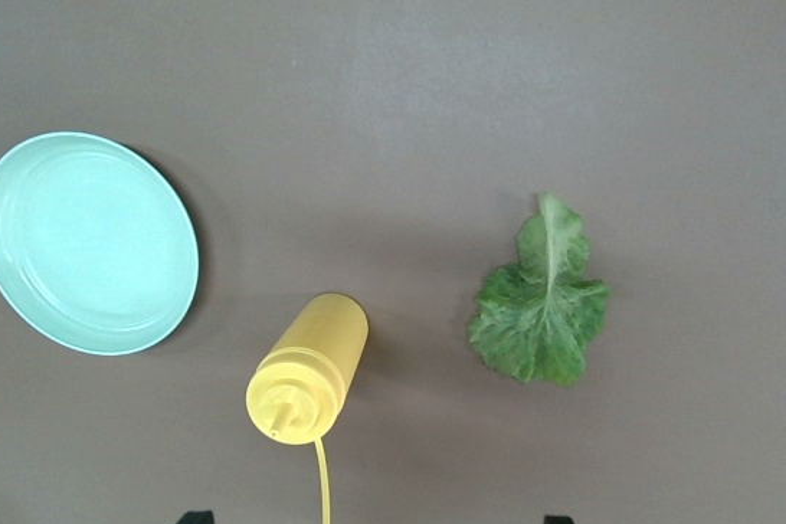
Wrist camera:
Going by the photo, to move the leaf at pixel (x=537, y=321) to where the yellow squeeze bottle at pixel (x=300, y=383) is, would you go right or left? left
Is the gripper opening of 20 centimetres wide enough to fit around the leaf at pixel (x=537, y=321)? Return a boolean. true
